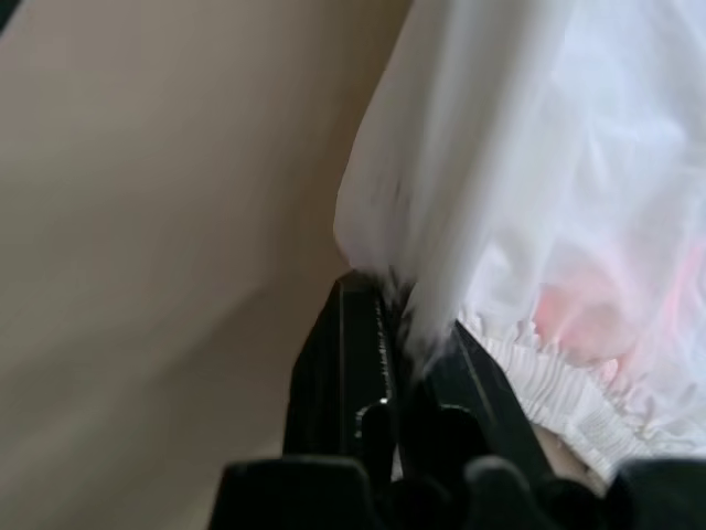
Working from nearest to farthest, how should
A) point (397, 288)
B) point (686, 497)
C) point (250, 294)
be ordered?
1. point (686, 497)
2. point (397, 288)
3. point (250, 294)

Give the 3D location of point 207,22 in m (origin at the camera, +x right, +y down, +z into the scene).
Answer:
(-0.029, -0.051, 0.090)

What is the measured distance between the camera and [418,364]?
0.065 meters

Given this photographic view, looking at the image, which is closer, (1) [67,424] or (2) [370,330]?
(2) [370,330]

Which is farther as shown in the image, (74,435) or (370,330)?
(74,435)

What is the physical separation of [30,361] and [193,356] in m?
0.033

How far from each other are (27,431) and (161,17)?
92 mm

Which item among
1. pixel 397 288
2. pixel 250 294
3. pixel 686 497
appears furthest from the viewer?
pixel 250 294

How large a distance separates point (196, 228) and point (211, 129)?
2.2 centimetres

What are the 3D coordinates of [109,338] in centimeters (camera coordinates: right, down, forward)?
(-5.2, 1.7, 9.5)

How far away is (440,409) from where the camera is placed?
0.061 m

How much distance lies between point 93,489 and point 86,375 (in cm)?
2.8

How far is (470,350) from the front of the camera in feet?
0.221

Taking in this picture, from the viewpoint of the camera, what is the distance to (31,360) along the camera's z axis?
0.090 m

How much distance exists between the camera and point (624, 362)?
13.6 centimetres

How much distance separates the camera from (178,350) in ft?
0.332

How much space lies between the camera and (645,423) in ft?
0.477

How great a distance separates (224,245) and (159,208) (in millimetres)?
16

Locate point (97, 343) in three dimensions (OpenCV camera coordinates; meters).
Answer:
(-0.055, 0.018, 0.095)

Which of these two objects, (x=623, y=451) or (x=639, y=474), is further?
(x=623, y=451)

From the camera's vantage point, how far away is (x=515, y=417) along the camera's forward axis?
0.062m

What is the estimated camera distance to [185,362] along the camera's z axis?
0.335 feet
